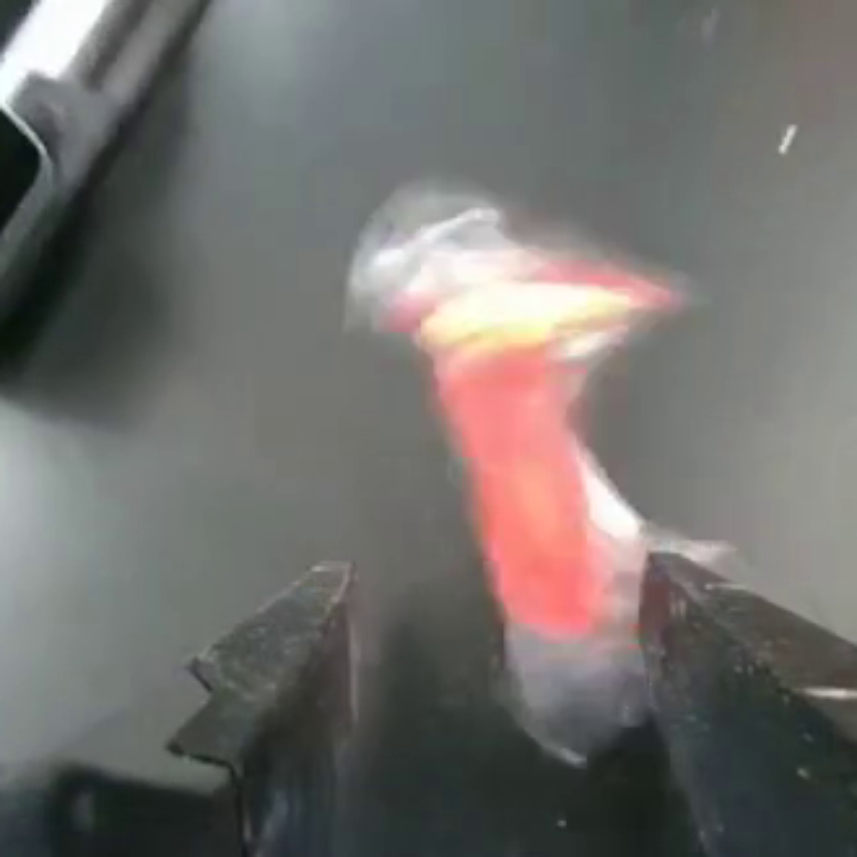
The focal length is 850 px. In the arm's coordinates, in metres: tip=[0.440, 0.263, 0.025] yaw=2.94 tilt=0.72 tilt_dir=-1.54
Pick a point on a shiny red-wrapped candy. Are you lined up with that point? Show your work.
Shiny red-wrapped candy: pixel (531, 468)
Spot straight below the gripper: (509, 626)
Error right in the picture ≈ 0.003 m
Error up in the picture ≈ 0.023 m
Picture right, in the arm's axes = (cos(yaw), sin(yaw)) = (cos(2.94), sin(2.94)) = (-0.980, 0.200)
Picture up, in the arm's axes = (-sin(yaw), cos(yaw)) = (-0.200, -0.980)
Move = error right × picture right + error up × picture up = 0.003 × (-0.980, 0.200) + 0.023 × (-0.200, -0.980) = (-0.008, -0.022) m
Goal = tip + move = (0.440, 0.263) + (-0.008, -0.022) = (0.432, 0.241) m
Length of the move = √((-0.008)² + (-0.022)²) = 0.023 m
Lined up (within 0.02 m)? 0.023 ≥ 0.02, so no
